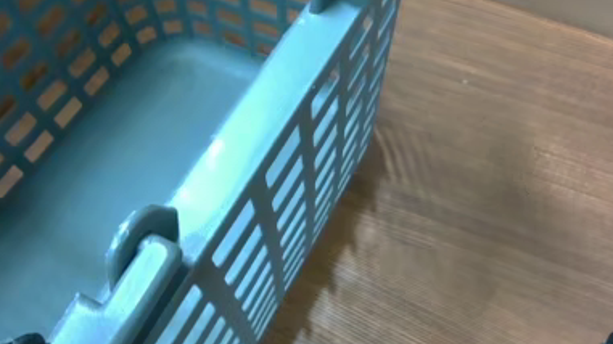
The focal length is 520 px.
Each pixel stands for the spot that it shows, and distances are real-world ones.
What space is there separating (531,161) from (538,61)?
0.371 ft

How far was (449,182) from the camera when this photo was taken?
1.412ft

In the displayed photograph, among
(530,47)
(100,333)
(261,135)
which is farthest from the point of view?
(530,47)

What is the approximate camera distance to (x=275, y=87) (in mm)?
158

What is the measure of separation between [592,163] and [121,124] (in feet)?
1.309

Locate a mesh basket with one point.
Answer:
(298, 179)

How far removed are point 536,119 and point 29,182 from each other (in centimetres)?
43.0

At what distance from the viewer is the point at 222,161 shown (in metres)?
0.144

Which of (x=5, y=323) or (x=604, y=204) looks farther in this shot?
(x=604, y=204)

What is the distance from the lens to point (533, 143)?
441 millimetres

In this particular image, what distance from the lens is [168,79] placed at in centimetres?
47.3

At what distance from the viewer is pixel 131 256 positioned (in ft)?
0.397

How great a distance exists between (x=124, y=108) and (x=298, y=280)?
213mm

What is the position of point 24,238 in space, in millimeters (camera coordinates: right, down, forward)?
(-214, 51, 405)

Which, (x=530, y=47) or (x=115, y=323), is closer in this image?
(x=115, y=323)

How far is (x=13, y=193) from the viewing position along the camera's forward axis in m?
0.420

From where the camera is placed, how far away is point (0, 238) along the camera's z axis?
1.327ft

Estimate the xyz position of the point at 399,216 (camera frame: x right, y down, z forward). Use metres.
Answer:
(0.076, 0.036, 0.420)
